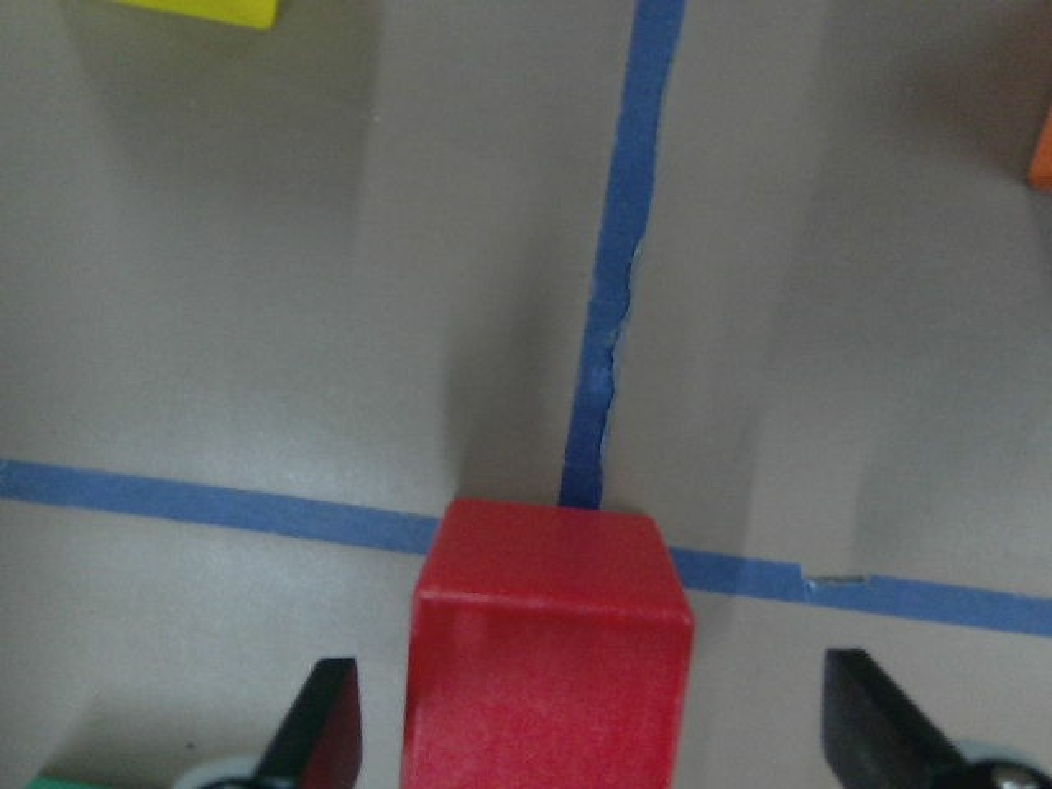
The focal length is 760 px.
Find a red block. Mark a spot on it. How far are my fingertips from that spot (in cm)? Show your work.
Where the fingertips would meet: at (585, 669), depth ≈ 16.0 cm
Red block: at (553, 623), depth ≈ 13.1 cm
Forward = object depth - fingertip depth = 13.1 - 16.0 = -2.9 cm
Right of the fingertips ≈ -0.8 cm
Down from the fingertips ≈ -1.8 cm
Total distance = sqrt(forward^2 + right^2 + down^2) = sqrt((-2.9)^2 + (-0.8)^2 + (-1.8)^2) = 3.5 cm
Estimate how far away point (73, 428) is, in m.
0.177
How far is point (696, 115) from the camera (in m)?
0.160
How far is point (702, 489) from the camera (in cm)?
17.7
